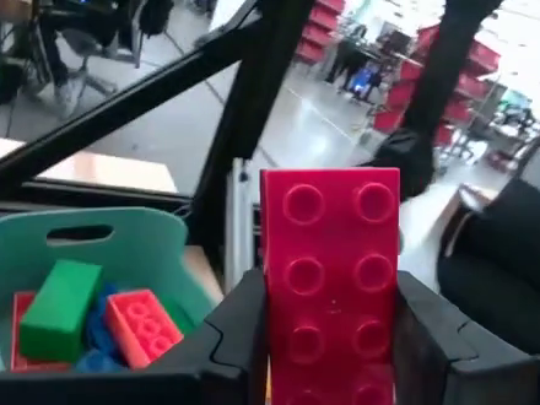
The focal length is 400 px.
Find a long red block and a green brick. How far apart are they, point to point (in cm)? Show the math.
Long red block: at (329, 209), depth: about 9.2 cm
Green brick: at (54, 318), depth: about 23.4 cm
Difference across the image: about 15.8 cm
Depth difference = 23.4 - 9.2 = 14.2 cm
Straight-line distance = sqrt(difference across the image^2 + depth difference^2) = sqrt(15.8^2 + 14.2^2) = 21.2 cm
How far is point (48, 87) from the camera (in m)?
2.235
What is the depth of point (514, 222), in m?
1.483
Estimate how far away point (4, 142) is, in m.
0.464
